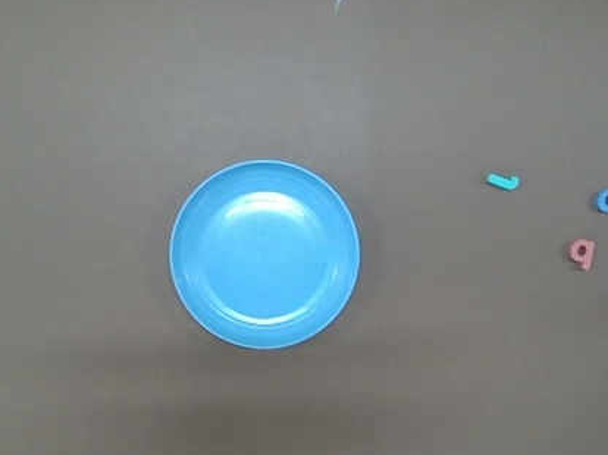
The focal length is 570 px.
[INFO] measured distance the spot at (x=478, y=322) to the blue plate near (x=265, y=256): 249 mm
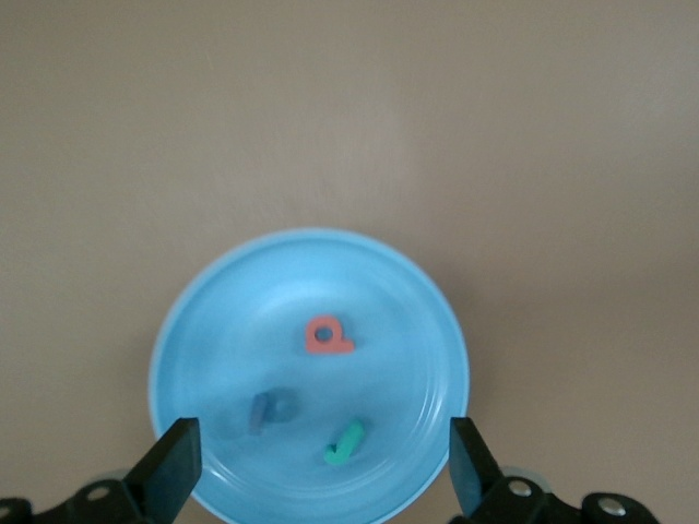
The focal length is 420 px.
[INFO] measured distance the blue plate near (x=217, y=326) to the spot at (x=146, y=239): 75 mm
